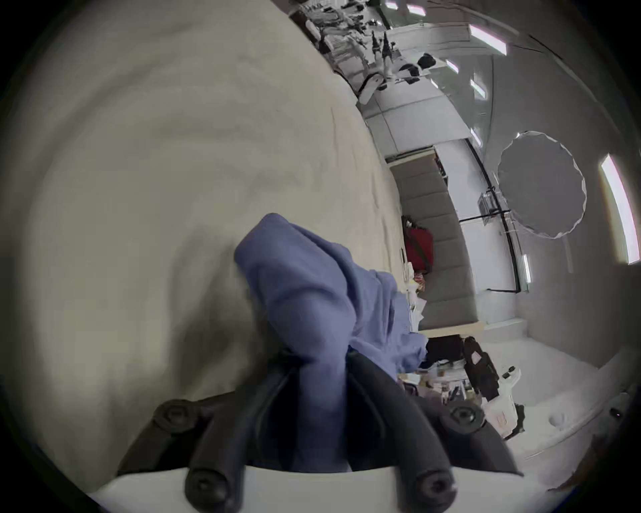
1. Guess how far the spot at [465, 276] is from the lens.
Approximately 0.837 metres
2. Guess how far the spot at [206, 126] is from the lens.
Approximately 0.081 metres
3. Guess how far the spot at [391, 98] is from the lens.
Approximately 2.509 metres
4. Guess how far the spot at [435, 142] is from the lens.
Approximately 2.099 metres
5. Guess how far the spot at [372, 212] is from the lens.
Approximately 0.390 metres
6. Guess how far the spot at [474, 314] is from the lens.
Approximately 0.771 metres
